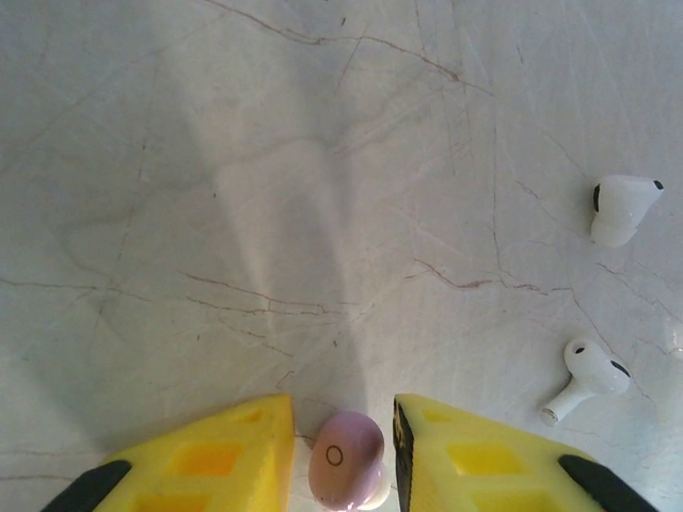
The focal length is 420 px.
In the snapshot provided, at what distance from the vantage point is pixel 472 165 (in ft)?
0.350

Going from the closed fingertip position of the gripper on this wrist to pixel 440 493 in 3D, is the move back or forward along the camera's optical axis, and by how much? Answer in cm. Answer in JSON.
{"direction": "back", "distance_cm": 3.7}

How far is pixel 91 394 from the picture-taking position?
0.073 m

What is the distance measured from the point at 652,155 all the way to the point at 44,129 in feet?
0.585

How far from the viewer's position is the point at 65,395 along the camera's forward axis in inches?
2.80

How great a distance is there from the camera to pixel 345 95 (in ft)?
0.282

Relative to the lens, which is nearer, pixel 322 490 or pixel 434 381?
pixel 322 490

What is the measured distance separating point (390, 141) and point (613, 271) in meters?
0.108

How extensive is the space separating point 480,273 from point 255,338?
65 mm

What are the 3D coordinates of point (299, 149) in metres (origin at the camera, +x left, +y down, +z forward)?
(0.007, -0.021, 0.083)

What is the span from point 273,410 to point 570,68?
120mm

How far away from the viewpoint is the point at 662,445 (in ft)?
0.657

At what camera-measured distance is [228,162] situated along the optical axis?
7.7 centimetres

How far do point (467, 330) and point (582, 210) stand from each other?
0.186ft

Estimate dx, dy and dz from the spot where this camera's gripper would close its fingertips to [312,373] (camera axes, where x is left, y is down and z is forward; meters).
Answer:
(0.007, -0.009, 0.002)

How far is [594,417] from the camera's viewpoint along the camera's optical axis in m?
0.163

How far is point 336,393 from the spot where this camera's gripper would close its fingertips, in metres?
0.007

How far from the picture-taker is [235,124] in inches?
3.01

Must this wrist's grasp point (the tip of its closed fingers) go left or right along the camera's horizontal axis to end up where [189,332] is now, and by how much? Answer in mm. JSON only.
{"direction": "left", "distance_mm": 29}

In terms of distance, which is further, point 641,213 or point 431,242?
point 641,213

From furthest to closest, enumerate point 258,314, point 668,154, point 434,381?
point 668,154
point 434,381
point 258,314

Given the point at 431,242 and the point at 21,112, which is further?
the point at 431,242

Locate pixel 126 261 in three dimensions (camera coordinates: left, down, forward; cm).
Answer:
(3.6, 0.1, 7.2)

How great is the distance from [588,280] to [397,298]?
82mm

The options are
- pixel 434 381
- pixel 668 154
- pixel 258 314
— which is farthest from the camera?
pixel 668 154

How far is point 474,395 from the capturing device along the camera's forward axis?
0.407 feet

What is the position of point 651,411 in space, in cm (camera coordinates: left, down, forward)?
(-14.2, 6.9, 18.7)
